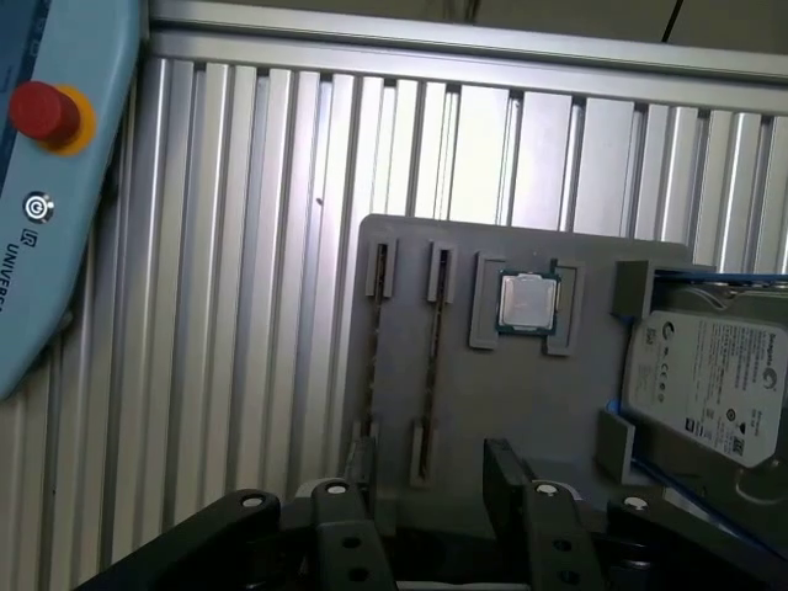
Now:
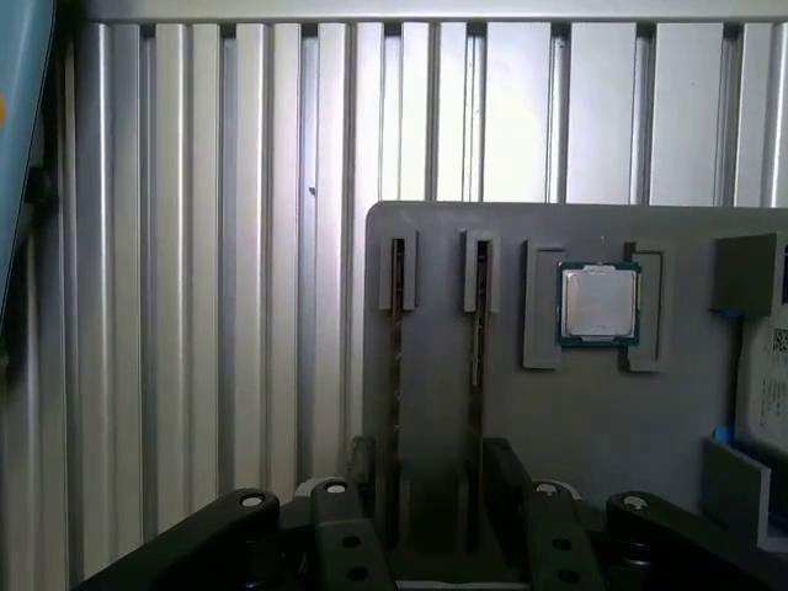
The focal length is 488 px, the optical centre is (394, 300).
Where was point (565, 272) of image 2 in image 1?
[504, 277]
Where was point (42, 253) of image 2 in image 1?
[102, 233]
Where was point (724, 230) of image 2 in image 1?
[624, 255]
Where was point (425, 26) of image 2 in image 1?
[415, 83]
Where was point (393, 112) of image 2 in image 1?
[385, 146]
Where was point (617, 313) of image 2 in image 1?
[540, 310]
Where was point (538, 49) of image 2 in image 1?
[499, 107]
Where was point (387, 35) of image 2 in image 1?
[385, 86]
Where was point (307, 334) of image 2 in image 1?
[307, 311]
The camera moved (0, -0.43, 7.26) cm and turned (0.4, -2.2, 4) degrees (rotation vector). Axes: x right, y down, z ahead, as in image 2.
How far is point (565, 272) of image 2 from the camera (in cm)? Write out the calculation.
Same point in image 1: (504, 277)
Lens distortion: small
Without the rotation = (504, 277) rotated by (-0.4, 2.2, -4) degrees = (522, 272)
Parallax in x = 522 − 565 = -43 px
Pixels from centre = 522 − 394 = 128 px
Depth = (focal length × move right − pixels from centre × move ahead) / parallax = (488 × 0 − 128 × 7.26) / (-43) = (0 − 929.28) / (-43) = -929.28 / (-43) = 21.6 cm
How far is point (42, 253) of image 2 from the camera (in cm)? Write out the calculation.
Same point in image 1: (102, 233)
Lens distortion: small
Without the rotation = (102, 233) rotated by (-0.4, 2.2, -4) degrees = (123, 257)
Parallax in x = 123 − 42 = 81 px
Pixels from centre = 123 − 394 = -271 px
Depth = (focal length × move right − pixels from centre × move ahead) / parallax = (488 × 0 − (-271) × 7.26) / 81 = (0 − (-1967.46)) / 81 = 1967.46 / 81 = 24.3 cm
